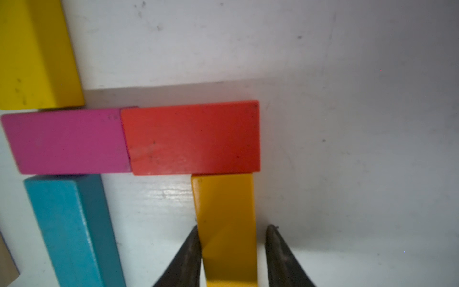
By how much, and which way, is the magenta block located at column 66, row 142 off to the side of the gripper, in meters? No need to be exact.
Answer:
0.08 meters left to line up with the magenta block located at column 66, row 142.
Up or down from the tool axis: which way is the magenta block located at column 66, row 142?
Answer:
To aim directly at the magenta block located at column 66, row 142, the end effector must shift, in its own frame, up.
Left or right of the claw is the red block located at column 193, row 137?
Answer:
Should be left.
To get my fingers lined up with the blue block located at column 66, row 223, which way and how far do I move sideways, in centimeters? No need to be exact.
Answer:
Just about 10 centimeters left.
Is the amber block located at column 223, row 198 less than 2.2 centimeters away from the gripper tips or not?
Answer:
no
